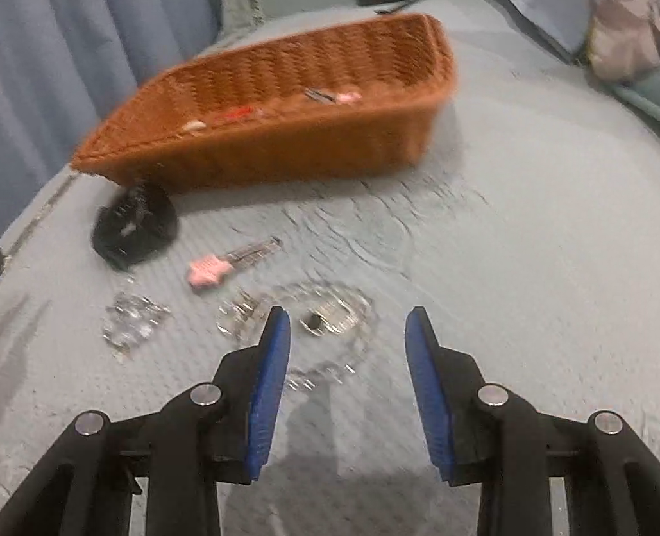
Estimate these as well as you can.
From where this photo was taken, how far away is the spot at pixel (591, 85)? approximately 30.0 cm
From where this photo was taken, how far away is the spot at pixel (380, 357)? approximately 15.8 cm
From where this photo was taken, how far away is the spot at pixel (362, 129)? approximately 20.2 cm
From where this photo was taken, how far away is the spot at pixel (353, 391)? approximately 15.1 cm
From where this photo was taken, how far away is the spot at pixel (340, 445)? approximately 13.7 cm
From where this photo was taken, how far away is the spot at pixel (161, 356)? approximately 18.5 cm
